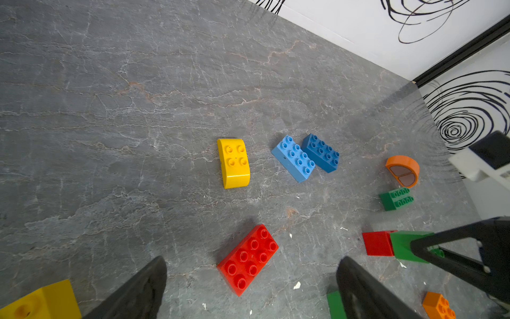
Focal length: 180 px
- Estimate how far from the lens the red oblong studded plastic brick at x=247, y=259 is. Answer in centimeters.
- It's roughly 18.3 cm from the lens.
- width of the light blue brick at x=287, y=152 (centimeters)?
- 3.6 cm, roughly.
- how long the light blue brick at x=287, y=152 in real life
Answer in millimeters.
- Best guess, 62 mm.
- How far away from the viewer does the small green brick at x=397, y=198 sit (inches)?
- 13.2 in, roughly.
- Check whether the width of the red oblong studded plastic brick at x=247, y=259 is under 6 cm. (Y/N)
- Y
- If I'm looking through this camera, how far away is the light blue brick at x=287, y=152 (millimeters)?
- 263 mm or so.
